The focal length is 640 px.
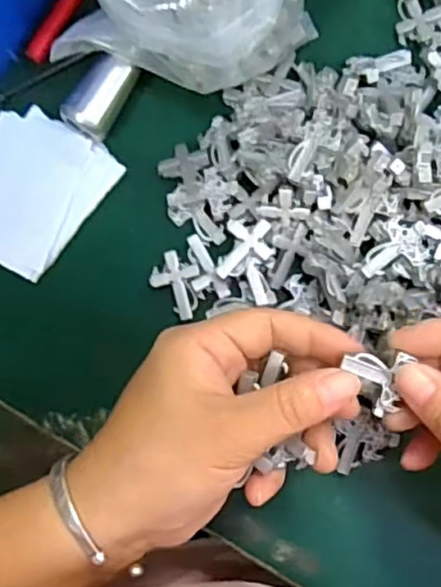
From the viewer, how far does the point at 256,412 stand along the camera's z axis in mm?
237

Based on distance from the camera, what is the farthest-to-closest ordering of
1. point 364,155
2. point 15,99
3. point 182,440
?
point 15,99 > point 364,155 > point 182,440

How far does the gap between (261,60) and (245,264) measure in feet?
0.322

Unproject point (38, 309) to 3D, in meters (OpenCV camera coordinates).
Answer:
(-0.124, 0.013, 0.462)

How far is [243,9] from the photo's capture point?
0.872 ft

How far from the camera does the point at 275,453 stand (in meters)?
0.256

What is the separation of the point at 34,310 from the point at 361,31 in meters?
0.278

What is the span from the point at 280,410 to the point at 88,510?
0.258 feet

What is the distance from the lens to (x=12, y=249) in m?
0.342

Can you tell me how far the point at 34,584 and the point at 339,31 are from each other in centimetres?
29.7

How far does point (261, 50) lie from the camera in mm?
315

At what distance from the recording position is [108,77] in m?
0.330

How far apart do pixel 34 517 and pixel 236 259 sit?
0.470 ft

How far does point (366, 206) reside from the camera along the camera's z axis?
0.309 metres

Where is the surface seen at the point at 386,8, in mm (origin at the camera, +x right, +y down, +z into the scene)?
(88, -149, 344)

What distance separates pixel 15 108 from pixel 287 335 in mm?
196

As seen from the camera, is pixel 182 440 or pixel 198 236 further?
pixel 198 236

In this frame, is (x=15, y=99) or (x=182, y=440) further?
(x=15, y=99)

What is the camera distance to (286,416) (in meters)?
0.237

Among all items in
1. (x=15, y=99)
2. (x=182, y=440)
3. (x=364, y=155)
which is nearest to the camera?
(x=182, y=440)

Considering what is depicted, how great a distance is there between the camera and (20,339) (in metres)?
0.466

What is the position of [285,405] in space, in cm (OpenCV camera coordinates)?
(2.5, 4.2, 23.8)
